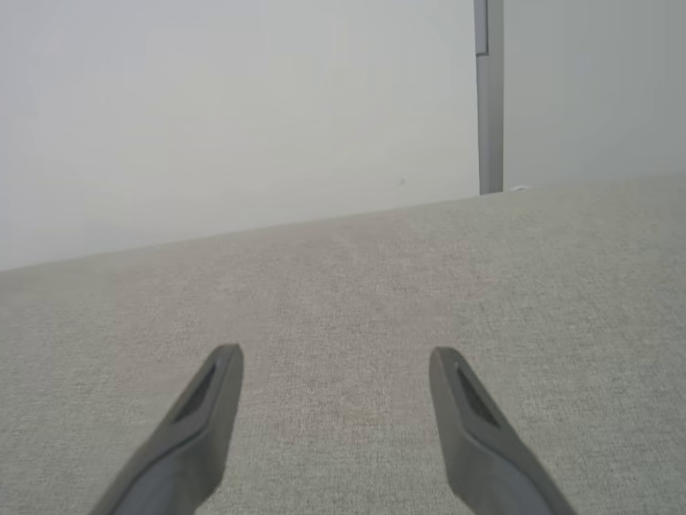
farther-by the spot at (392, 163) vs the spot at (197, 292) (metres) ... 0.28
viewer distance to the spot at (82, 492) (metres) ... 0.21
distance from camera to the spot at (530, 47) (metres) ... 0.57
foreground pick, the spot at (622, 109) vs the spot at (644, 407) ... spot at (644, 407)
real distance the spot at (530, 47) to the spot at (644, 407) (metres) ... 0.49
